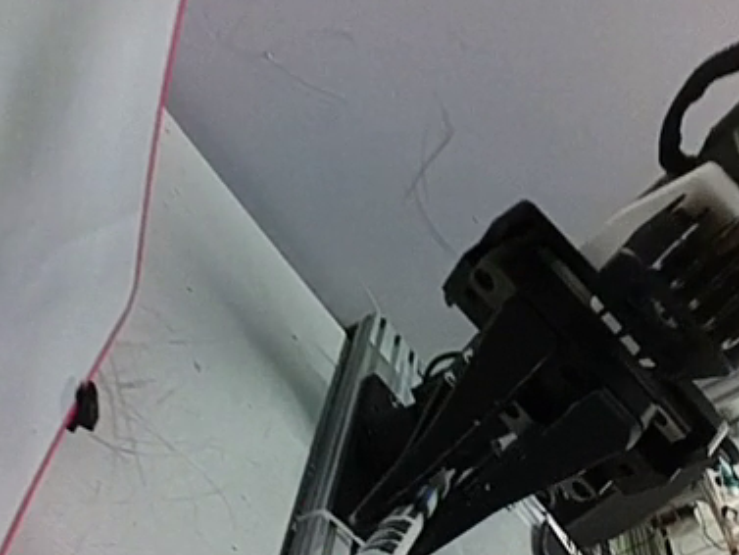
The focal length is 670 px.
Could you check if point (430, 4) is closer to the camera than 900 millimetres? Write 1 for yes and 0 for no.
1
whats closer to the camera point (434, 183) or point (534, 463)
point (534, 463)
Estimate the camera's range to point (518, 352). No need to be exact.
191 millimetres
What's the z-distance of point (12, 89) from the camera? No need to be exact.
190 millimetres
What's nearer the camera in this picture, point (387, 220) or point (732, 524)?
point (387, 220)
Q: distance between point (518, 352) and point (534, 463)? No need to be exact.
33 millimetres
